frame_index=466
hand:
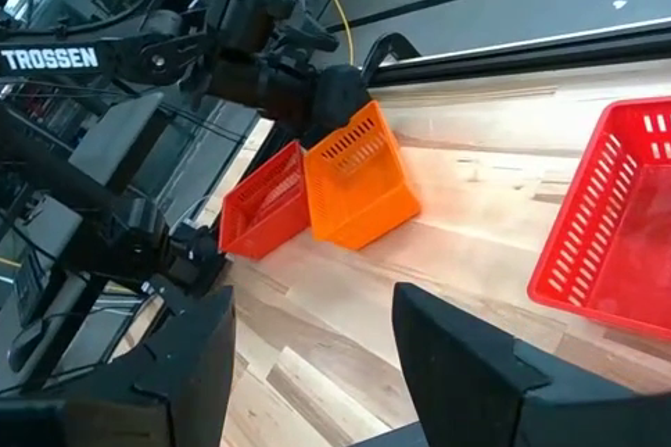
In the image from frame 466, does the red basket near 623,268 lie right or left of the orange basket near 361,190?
right
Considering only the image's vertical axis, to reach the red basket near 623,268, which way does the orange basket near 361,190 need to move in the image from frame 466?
down
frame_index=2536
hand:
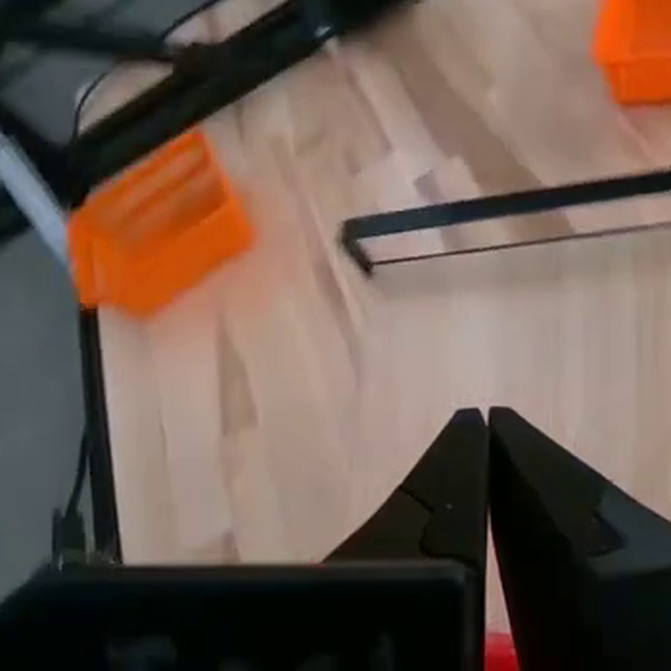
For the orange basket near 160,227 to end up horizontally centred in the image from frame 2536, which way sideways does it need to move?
right
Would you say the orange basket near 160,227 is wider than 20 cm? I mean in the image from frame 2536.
nope
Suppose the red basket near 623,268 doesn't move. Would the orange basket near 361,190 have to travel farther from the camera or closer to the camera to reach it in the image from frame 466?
closer
